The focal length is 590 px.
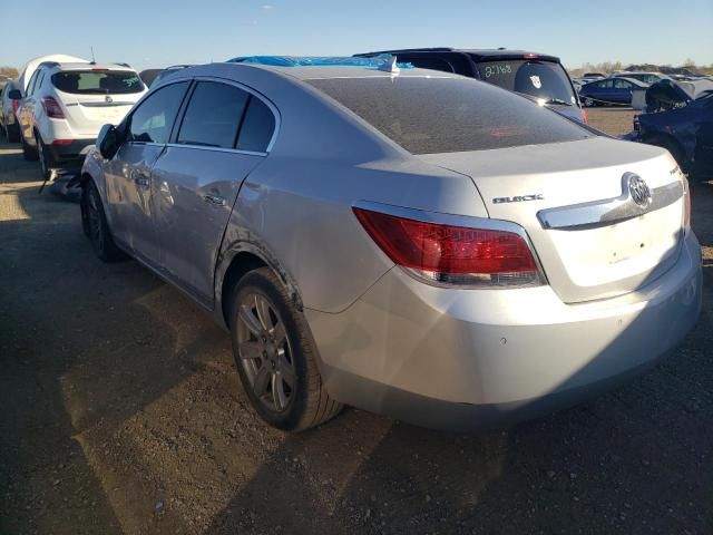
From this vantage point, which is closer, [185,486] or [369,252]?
[369,252]

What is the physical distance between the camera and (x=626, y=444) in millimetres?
2631

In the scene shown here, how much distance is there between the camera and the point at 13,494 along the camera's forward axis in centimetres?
237

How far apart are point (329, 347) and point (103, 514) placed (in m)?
1.07

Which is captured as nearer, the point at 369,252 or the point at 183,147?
the point at 369,252

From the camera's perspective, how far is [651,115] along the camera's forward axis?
8.75m

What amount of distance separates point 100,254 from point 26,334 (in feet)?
4.76

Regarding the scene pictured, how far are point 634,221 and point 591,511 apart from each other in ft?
3.62

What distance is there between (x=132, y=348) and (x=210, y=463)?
4.31ft

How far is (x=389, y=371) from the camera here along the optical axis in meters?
2.10

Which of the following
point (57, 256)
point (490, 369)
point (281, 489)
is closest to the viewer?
point (490, 369)

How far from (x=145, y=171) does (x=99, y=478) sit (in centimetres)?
196

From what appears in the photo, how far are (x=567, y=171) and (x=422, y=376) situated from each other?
87 centimetres

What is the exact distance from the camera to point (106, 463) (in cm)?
255

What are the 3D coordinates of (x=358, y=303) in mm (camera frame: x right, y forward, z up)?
(6, 2107, -128)

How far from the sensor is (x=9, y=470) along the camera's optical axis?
8.21 feet

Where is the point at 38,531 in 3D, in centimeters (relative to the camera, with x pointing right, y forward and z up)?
(-117, 219, -97)

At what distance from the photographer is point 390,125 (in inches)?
96.9

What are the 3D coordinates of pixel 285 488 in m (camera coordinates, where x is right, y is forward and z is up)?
(-0.29, 2.40, -0.89)

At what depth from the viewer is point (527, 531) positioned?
216cm

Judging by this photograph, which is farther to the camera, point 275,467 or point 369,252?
point 275,467

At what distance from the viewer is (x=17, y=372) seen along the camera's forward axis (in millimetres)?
3312

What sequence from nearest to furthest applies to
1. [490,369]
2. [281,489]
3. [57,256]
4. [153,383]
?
[490,369] → [281,489] → [153,383] → [57,256]
